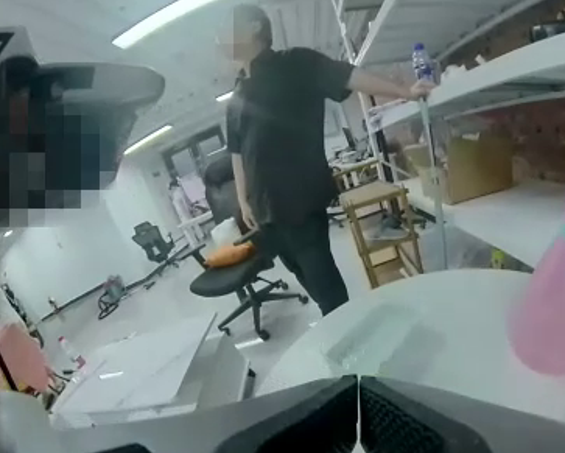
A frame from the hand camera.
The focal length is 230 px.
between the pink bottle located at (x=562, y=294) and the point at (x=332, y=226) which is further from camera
the point at (x=332, y=226)

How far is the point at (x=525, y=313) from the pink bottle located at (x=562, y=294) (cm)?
5 centimeters

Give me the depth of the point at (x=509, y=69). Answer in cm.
28 centimeters

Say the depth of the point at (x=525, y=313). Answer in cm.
13 centimeters

